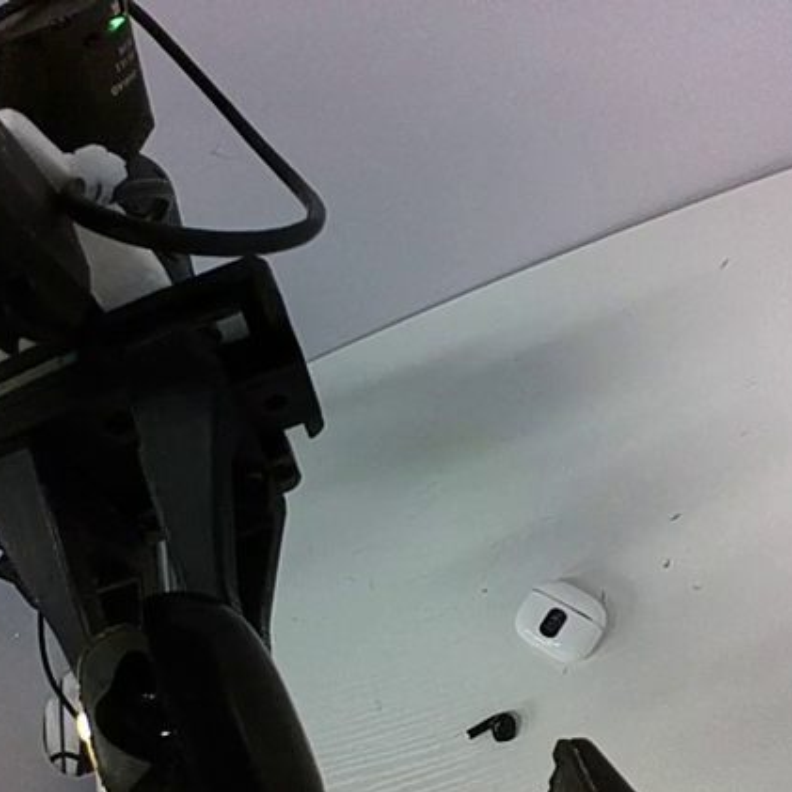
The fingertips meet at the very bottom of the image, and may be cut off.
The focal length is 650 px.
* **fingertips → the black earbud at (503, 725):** 12.1 inches
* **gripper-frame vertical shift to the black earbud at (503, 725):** 8.8 inches down
